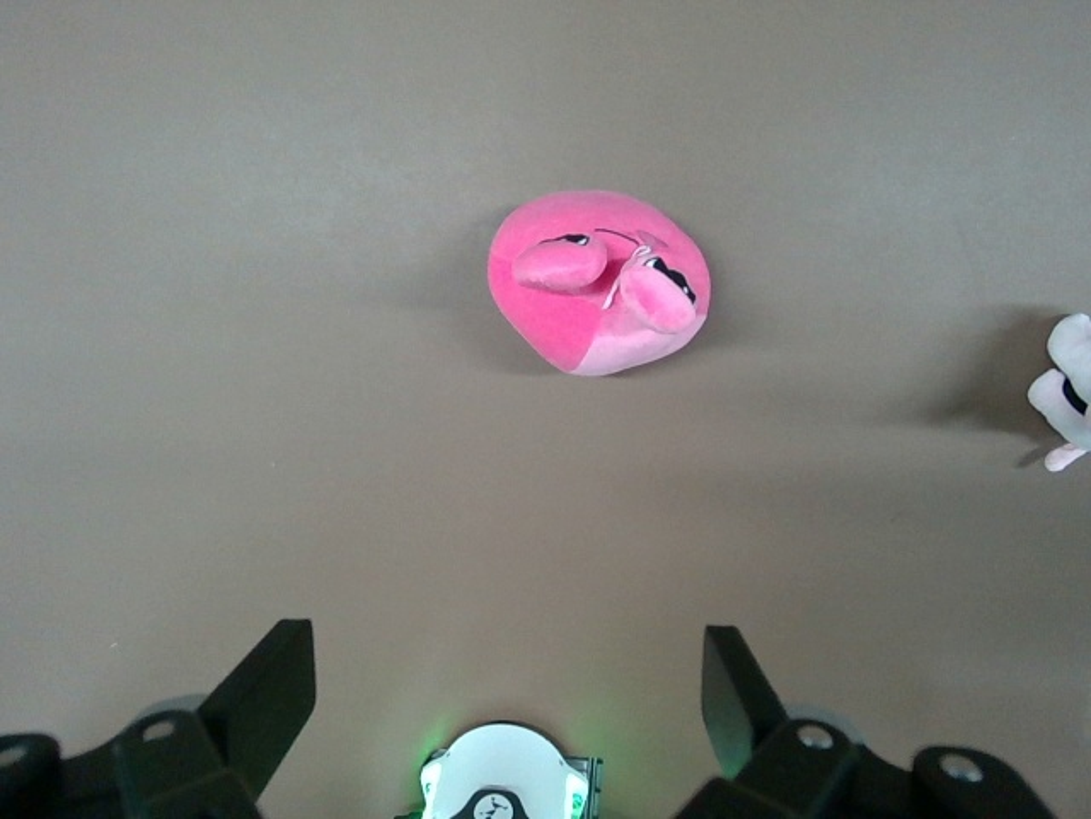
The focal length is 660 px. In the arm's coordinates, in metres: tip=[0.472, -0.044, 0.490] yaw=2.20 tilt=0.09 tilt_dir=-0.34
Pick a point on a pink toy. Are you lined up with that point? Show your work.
Pink toy: at (597, 277)
Going straight down, the gripper lands at: (577, 413)
Gap right in the picture ≈ 0.021 m
Gap up in the picture ≈ 0.112 m
Picture right, in the arm's axes = (cos(yaw), sin(yaw)) = (cos(2.20), sin(2.20)) = (-0.589, 0.808)
Picture up, in the arm's axes = (-sin(yaw), cos(yaw)) = (-0.808, -0.589)
Move = gap right × picture right + gap up × picture up = 0.021 × (-0.589, 0.808) + 0.112 × (-0.808, -0.589) = (-0.103, -0.049) m
Goal = tip + move = (0.472, -0.044) + (-0.103, -0.049) = (0.369, -0.093) m
Length of the move = √((-0.103)² + (-0.049)²) = 0.114 m
Lined up (within 0.02 m)? 0.114 ≥ 0.02, so no
